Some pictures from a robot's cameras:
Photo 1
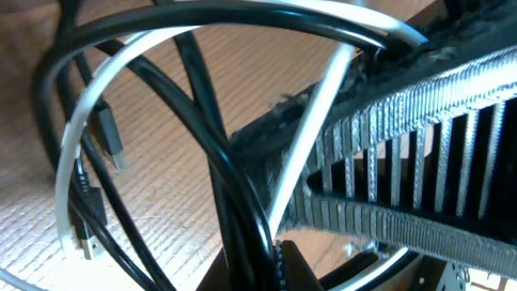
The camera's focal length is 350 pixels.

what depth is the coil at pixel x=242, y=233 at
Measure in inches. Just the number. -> 3.0
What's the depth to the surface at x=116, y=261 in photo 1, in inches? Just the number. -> 6.7
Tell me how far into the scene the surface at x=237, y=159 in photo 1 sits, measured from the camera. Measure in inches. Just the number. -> 2.9
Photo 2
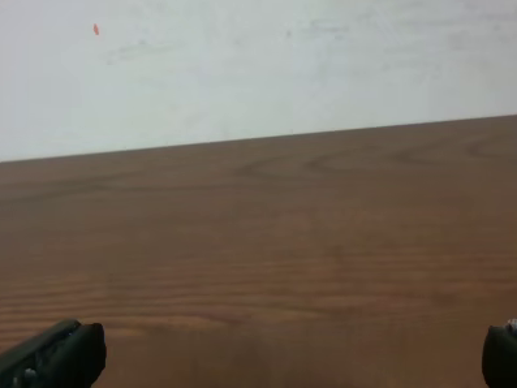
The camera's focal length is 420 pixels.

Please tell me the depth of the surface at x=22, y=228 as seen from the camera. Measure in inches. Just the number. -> 19.0
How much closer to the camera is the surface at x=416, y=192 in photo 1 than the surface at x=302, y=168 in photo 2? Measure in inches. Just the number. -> 17.8
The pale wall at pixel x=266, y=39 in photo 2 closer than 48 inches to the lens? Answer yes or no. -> yes
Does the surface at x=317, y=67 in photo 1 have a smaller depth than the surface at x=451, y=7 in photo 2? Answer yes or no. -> yes
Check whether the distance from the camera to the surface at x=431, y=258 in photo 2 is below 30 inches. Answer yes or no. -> yes
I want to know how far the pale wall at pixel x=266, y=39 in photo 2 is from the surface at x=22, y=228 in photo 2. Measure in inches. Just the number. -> 14.5
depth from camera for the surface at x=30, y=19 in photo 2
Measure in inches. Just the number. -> 21.9
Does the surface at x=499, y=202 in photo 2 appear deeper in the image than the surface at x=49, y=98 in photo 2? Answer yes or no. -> no
